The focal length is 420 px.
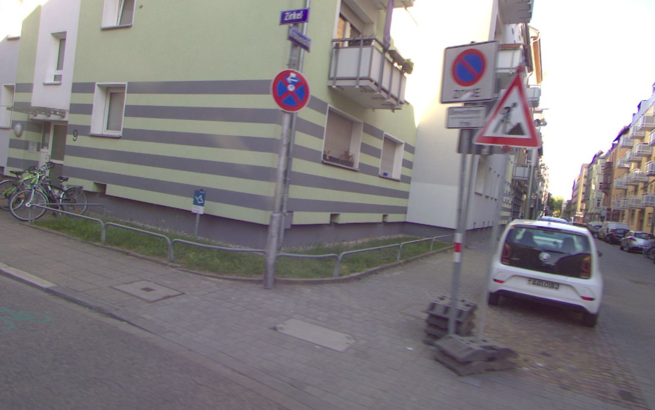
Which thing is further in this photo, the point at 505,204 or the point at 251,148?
the point at 505,204

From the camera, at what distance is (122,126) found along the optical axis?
1045 cm

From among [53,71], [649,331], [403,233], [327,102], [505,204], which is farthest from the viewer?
[505,204]

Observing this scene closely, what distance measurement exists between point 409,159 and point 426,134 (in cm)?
124

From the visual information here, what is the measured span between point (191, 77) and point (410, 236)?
404 inches

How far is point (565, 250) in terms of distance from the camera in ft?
21.5

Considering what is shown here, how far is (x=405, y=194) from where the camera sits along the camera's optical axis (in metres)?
16.1

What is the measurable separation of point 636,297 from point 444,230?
6571 millimetres

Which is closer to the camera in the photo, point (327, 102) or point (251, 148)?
point (251, 148)

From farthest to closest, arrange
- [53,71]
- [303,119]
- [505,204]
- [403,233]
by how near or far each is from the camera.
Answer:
[505,204], [403,233], [53,71], [303,119]

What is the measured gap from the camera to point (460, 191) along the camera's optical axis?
620 inches

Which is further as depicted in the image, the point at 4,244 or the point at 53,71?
the point at 53,71

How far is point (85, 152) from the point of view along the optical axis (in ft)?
36.9

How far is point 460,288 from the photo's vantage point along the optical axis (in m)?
8.34

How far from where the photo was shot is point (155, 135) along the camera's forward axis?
32.8 ft

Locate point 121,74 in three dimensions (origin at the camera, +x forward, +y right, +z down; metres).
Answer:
(10.62, -5.24, -3.20)

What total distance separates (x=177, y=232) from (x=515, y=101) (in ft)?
20.5

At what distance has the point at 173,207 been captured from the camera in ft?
31.7

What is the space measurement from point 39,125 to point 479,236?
60.3 ft

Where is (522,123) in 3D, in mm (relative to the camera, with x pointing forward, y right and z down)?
(4129, 1912, -767)

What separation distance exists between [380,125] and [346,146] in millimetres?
1871

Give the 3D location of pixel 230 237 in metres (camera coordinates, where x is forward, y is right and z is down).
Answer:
(9.04, -2.08, 0.67)

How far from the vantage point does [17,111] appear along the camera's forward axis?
39.6ft
